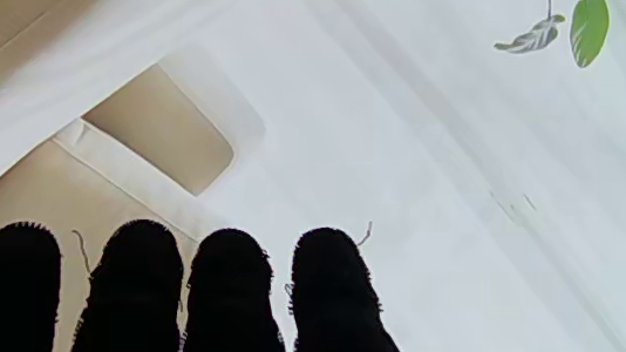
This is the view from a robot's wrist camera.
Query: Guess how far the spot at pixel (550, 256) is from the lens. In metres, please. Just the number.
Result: 0.828
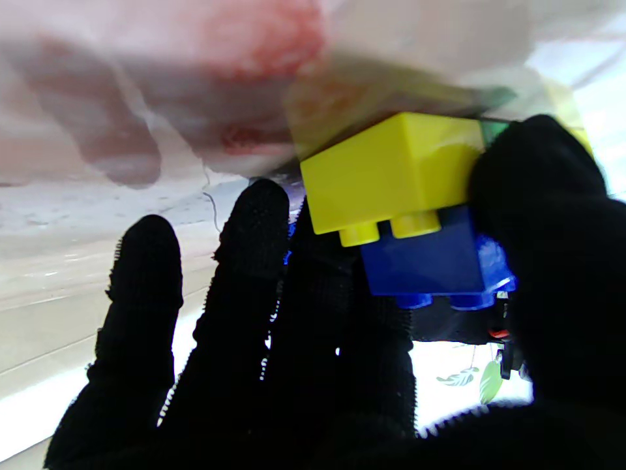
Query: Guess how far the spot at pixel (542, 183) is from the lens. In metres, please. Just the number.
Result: 0.071
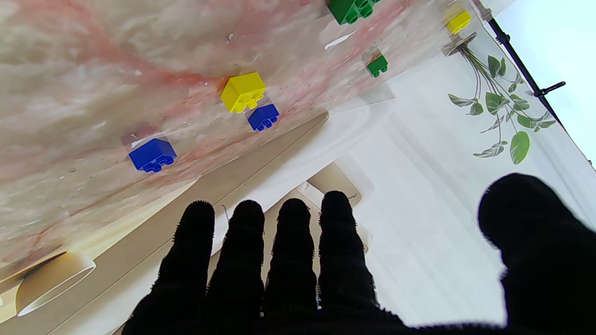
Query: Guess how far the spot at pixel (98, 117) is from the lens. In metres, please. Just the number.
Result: 0.180
